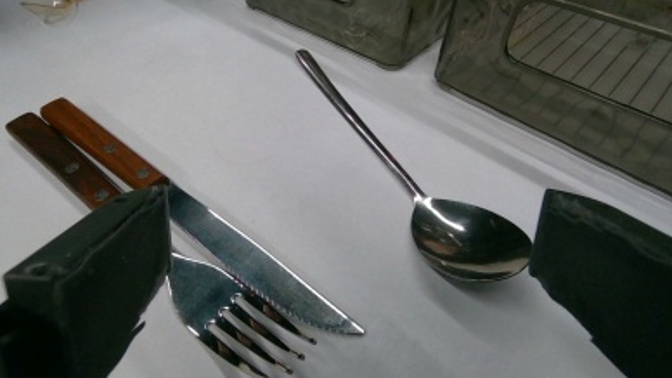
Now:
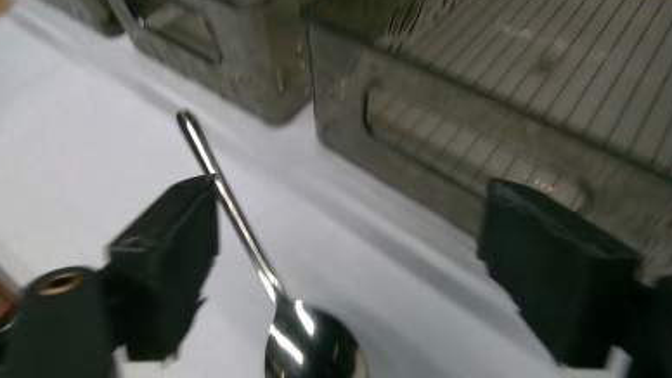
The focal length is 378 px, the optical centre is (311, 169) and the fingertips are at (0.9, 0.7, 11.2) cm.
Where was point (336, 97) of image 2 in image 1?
[479, 22]
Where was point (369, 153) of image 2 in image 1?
[498, 81]
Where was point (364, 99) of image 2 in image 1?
[514, 15]
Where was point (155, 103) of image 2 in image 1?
[270, 44]
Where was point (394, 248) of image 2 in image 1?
[519, 166]
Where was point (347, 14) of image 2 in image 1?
out of view
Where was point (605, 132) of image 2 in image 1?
out of view
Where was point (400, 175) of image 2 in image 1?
[529, 101]
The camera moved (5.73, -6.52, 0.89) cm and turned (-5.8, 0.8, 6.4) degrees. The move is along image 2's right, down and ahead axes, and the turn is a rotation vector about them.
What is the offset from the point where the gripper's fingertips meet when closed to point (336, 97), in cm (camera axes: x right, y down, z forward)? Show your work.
In image 1: (479, 22)
Lens distortion: small
With the camera's turn undone = (479, 22) rotated by (5.8, -0.8, -6.4) degrees = (460, -42)
Disparity in y = -42 - 97 = -139 px
Pixels from centre = -42 - 169 = -211 px
Depth = (focal length × move down - pixels from centre × move ahead) / disparity = (378 × (-6.52) - (-211) × 0.89) / (-139) = (-2464.56 - (-187.79)) / (-139) = -2276.77 / (-139) = 16.4 cm
Right of the camera = (x - centre x) × depth / focal length = (336 - 311) × 16.4 / 378 = 1.1 cm
Down from the camera = (y - centre y) × depth / focal length = (97 - 169) × 16.4 / 378 = -3.1 cm
From the fingertips = (right, down, depth) - fingertips = (1.1, -3.1, 16.4) - (0.9, 0.7, 11.2) = (0.2, -3.8, 5.2) cm
Between the fingers? no
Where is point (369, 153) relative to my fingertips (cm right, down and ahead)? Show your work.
In image 1: (498, 81)
Lens distortion: small
With the camera's turn undone = (498, 81) rotated by (5.8, -0.8, -6.4) degrees = (484, 20)
Disparity in y = 20 - 153 = -133 px
Pixels from centre = 20 - 169 = -149 px
Depth = (focal length × move down - pixels from centre × move ahead) / disparity = (378 × (-6.52) - (-149) × 0.89) / (-133) = (-2464.56 - (-132.61)) / (-133) = -2331.95 / (-133) = 17.5 cm
Right of the camera = (x - centre x) × depth / focal length = (369 - 311) × 17.5 / 378 = 2.7 cm
Down from the camera = (y - centre y) × depth / focal length = (153 - 169) × 17.5 / 378 = -0.7 cm
From the fingertips = (right, down, depth) - fingertips = (2.7, -0.7, 17.5) - (0.9, 0.7, 11.2) = (1.8, -1.4, 6.3) cm
Between the fingers? no
